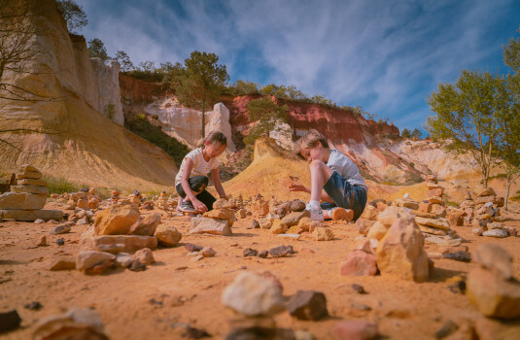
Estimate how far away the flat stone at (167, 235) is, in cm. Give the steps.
Opposite edges: (153, 235), (181, 235)
True size ≈ 26.5 cm
Size in the image = 181 − 153 = 28 px
Focal length ≈ 250 px
Depth = focal length × true size / size in the image = 250 × 26.5 / 28 = 236.6 cm
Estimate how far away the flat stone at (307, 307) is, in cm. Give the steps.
Opposite edges: (286, 305), (326, 305)
True size ≈ 16.1 cm
Size in the image = 326 − 286 = 40 px
Depth = focal length × true size / size in the image = 250 × 16.1 / 40 = 100.6 cm
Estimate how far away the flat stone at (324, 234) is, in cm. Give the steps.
Opposite edges: (312, 234), (333, 234)
True size ≈ 22.4 cm
Size in the image = 333 − 312 = 21 px
Depth = focal length × true size / size in the image = 250 × 22.4 / 21 = 266.7 cm
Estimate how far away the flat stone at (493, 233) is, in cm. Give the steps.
Opposite edges: (482, 233), (507, 233)
True size ≈ 29.1 cm
Size in the image = 507 − 482 = 25 px
Depth = focal length × true size / size in the image = 250 × 29.1 / 25 = 291.0 cm
